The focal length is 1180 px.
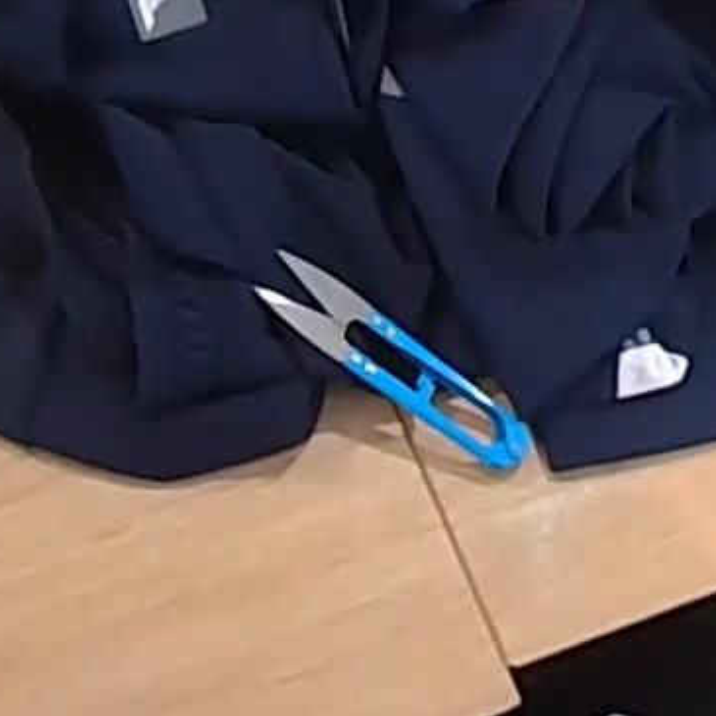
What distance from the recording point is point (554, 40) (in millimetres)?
430

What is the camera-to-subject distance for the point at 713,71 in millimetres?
454

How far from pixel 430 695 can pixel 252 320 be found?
15.2 centimetres

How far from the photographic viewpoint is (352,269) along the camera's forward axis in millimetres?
459

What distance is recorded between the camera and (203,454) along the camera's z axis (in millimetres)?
453

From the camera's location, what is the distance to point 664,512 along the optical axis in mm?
475

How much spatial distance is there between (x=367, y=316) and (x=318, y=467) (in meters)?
0.062

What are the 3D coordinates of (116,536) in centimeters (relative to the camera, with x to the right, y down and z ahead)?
(-9.3, 6.9, 45.4)

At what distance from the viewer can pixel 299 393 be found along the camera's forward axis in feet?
1.469

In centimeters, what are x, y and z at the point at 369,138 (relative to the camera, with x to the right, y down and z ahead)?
(0.5, -8.6, 46.1)

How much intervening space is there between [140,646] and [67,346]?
4.57 inches

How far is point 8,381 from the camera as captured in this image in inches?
17.95

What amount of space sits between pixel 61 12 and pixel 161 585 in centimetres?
22.3

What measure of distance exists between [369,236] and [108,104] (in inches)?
4.52

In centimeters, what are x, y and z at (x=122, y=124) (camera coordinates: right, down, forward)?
(-9.2, -9.2, 45.1)

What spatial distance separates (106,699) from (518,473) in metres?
0.179

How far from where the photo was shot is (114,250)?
447mm

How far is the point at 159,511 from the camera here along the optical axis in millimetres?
458
